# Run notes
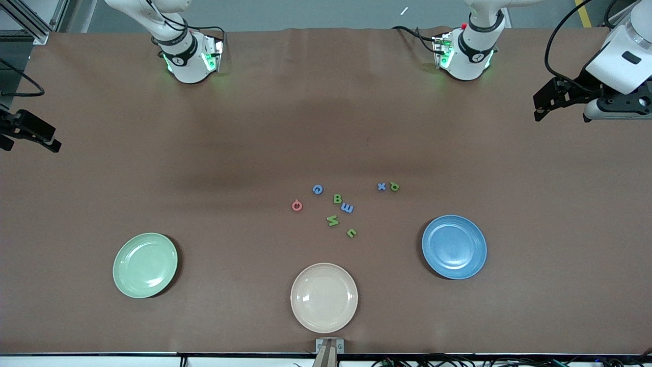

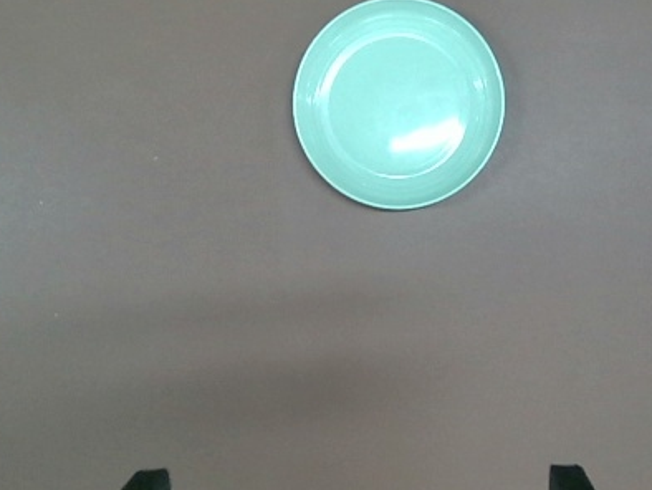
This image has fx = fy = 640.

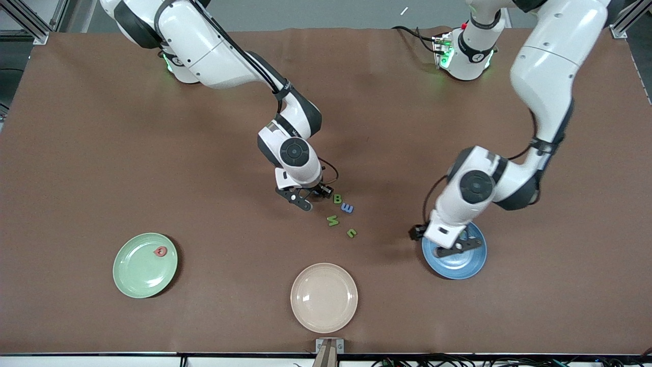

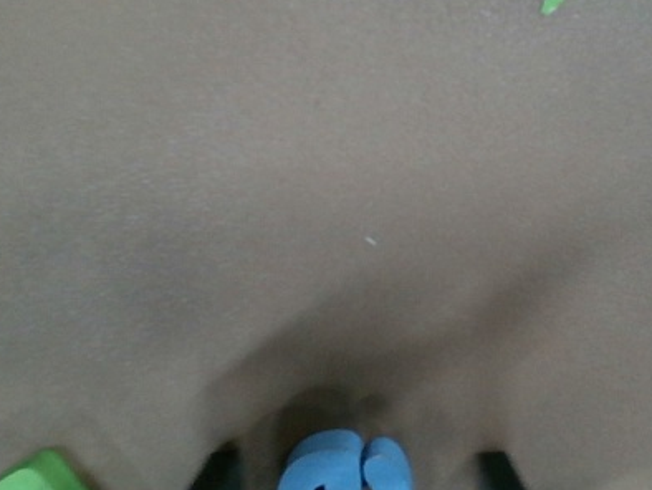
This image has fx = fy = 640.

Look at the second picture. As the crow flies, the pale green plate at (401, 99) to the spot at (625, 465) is 42.4 cm.
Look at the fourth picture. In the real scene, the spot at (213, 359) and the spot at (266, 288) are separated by 2.2 cm, point to point.
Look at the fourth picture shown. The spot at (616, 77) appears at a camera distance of 12.1 cm.
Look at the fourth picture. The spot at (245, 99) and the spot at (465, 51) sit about 4.6 cm from each other.
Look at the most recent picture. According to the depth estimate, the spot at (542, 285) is 13.4 cm from the camera.
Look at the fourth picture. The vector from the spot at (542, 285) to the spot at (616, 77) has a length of 4.5 cm.
